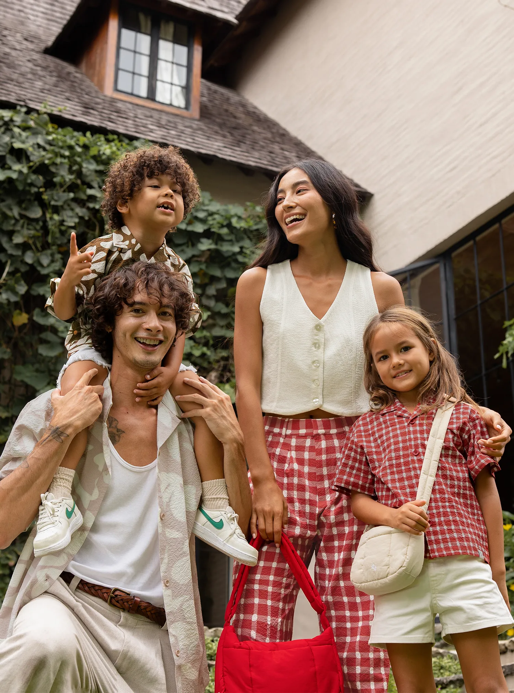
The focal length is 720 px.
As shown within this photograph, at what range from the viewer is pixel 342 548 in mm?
2484

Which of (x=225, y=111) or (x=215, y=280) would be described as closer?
(x=215, y=280)

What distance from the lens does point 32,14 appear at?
30.0 feet

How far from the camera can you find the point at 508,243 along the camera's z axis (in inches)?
269

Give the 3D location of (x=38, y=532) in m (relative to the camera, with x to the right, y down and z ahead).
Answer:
(-0.68, 0.58, 2.23)

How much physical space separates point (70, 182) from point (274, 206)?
3575mm

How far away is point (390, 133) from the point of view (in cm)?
741

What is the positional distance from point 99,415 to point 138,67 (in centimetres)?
657

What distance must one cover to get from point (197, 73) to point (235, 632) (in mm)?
7282

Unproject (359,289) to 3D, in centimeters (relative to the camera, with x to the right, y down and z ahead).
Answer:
(40, -23, 281)

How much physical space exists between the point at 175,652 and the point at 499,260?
6.20 m

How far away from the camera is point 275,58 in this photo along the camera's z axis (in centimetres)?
950

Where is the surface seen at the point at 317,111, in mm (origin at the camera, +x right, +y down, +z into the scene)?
(726, -2823, 8625)

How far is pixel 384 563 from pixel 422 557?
0.12 meters

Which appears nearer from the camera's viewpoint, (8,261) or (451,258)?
(8,261)

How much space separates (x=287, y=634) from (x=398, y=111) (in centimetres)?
608

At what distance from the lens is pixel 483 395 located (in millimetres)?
6734

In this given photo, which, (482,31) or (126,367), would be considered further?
(482,31)

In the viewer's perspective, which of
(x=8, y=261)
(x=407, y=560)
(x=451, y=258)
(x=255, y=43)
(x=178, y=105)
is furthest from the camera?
(x=255, y=43)

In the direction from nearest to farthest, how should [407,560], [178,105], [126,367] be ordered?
[407,560] < [126,367] < [178,105]

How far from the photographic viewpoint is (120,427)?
2.64 metres

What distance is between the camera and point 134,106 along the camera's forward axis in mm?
7641

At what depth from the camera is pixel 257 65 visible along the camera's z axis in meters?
9.88
